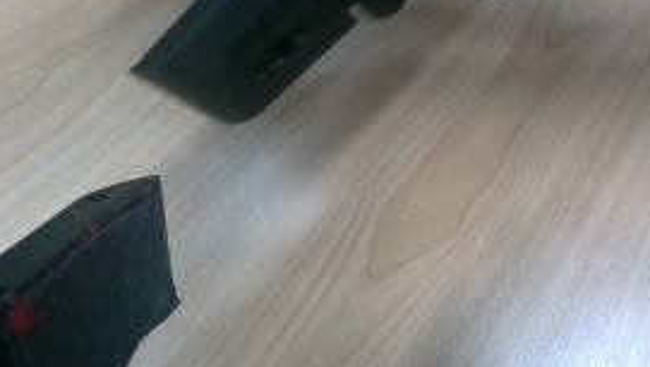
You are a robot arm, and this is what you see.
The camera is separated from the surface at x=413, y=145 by 176 mm.
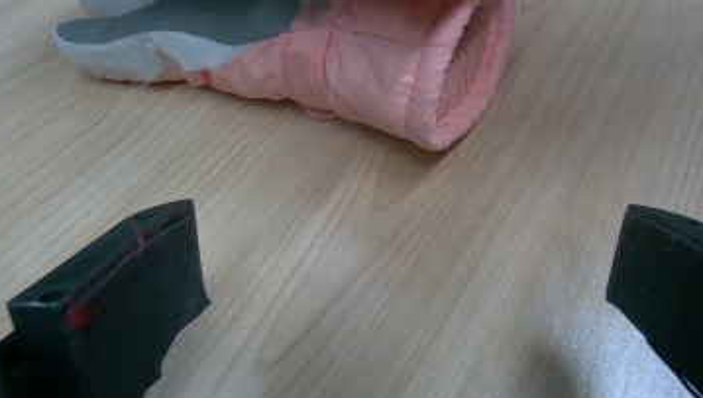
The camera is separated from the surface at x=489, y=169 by 141 mm.
